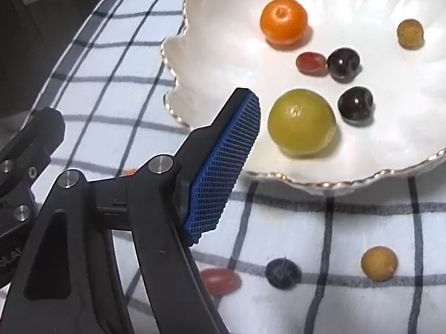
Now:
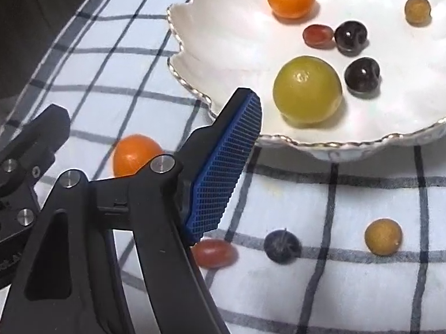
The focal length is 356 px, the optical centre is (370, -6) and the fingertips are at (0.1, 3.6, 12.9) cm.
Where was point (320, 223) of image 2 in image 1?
[318, 250]
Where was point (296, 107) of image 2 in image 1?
[291, 140]
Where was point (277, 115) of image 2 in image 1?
[273, 146]
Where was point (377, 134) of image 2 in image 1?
[371, 166]
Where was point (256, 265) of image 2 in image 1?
[258, 291]
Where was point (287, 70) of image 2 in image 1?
[281, 105]
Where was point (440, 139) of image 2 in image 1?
[431, 171]
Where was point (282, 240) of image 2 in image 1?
[282, 268]
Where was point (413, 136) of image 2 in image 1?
[404, 172]
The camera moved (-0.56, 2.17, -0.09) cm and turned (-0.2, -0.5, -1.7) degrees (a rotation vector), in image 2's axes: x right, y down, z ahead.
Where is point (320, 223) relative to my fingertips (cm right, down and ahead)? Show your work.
In image 1: (318, 250)
Lens distortion: too large to triangulate
Depth: about 18.8 cm
Right of the camera: about -3.2 cm
Down from the camera: about 14.4 cm
Offset = (right, down, depth) - fingertips = (-3.2, 14.4, 18.8) - (0.1, 3.6, 12.9) = (-3.3, 10.8, 5.9) cm
Between the fingers? no
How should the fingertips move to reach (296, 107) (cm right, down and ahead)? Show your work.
In image 1: (291, 140)
Lens distortion: too large to triangulate
Depth: about 22.2 cm
Right of the camera: about -4.9 cm
Down from the camera: about 7.4 cm
Offset = (right, down, depth) - fingertips = (-4.9, 7.4, 22.2) - (0.1, 3.6, 12.9) = (-5.0, 3.8, 9.3) cm
Between the fingers? no
